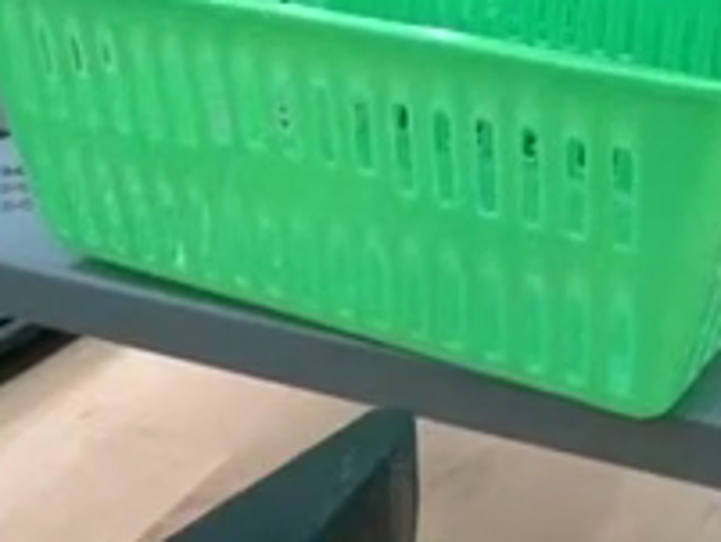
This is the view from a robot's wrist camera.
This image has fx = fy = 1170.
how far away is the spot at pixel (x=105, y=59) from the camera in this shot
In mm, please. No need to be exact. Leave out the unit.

198

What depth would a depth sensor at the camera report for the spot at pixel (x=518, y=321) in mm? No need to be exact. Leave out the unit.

185

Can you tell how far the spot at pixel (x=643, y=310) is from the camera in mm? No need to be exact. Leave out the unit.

171

